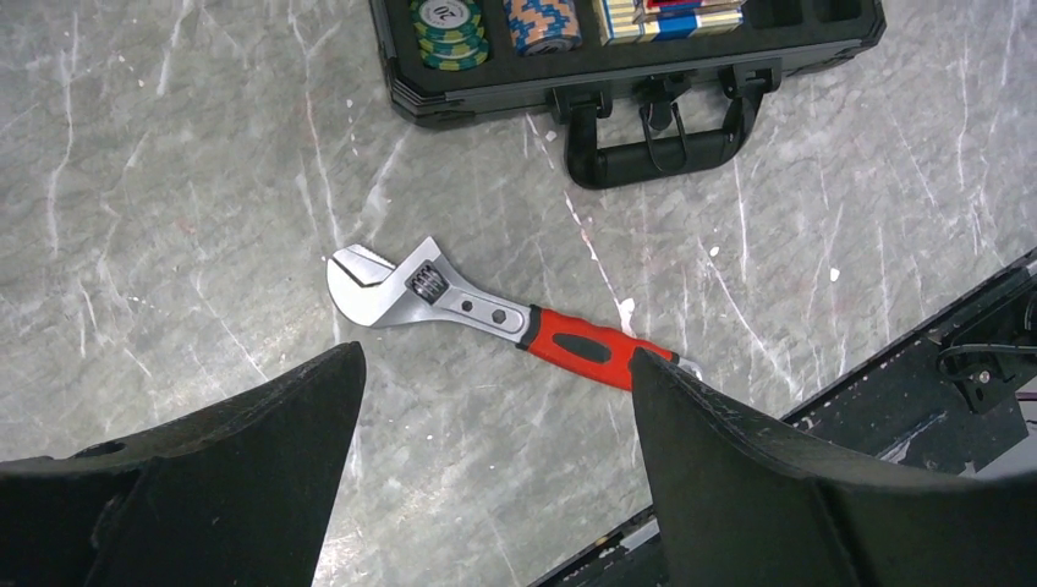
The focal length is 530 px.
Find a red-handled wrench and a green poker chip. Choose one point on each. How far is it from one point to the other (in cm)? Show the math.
Red-handled wrench: at (387, 294), depth ≈ 30.6 cm
Green poker chip: at (451, 64), depth ≈ 28.2 cm
Difference in the image plane ≈ 13.0 cm
Depth difference = 30.6 - 28.2 = 2.4 cm
Total distance = sqrt(difference in the image plane^2 + depth difference^2) = sqrt(13.0^2 + 2.4^2) = 13.2 cm
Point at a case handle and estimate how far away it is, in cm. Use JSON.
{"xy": [657, 158], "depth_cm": 33.7}
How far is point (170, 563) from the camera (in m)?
0.067
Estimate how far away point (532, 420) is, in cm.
34.2
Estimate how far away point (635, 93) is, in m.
0.330
